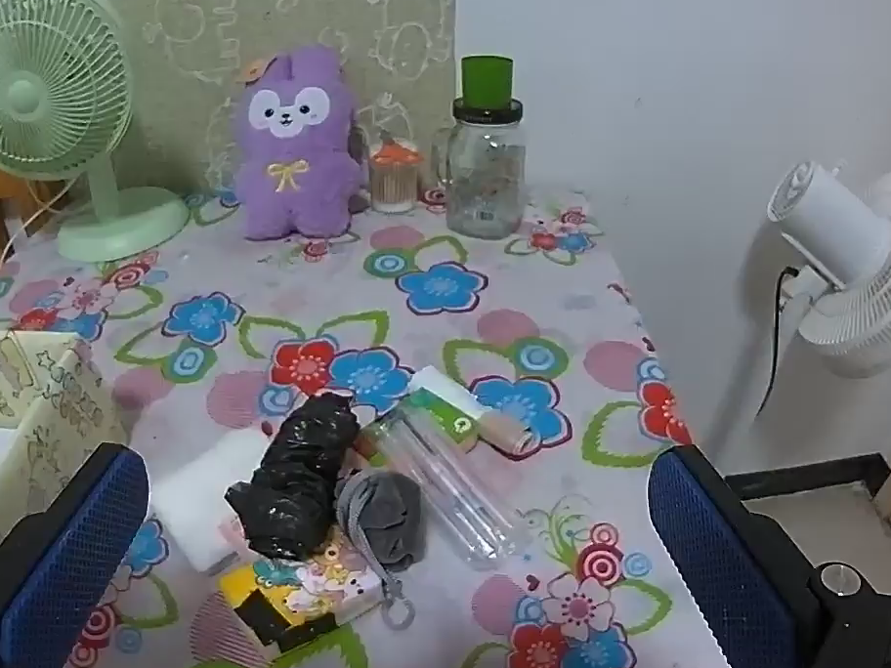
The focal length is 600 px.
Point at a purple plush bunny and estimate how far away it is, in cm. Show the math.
Position in the image: (296, 179)
Opposite edges: (239, 143), (347, 141)
Span in pixels = √((347 - 239)² + (143 - 141)²) = 108 px
True span ≈ 12.1 cm
Distance from the camera = focal length × true span / span in pixels = 600 × 12.1 / 108 = 67.2 cm
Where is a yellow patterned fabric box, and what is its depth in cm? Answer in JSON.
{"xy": [68, 421], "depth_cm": 31.4}
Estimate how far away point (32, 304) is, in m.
0.556
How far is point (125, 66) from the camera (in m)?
0.515
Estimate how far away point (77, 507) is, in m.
0.086
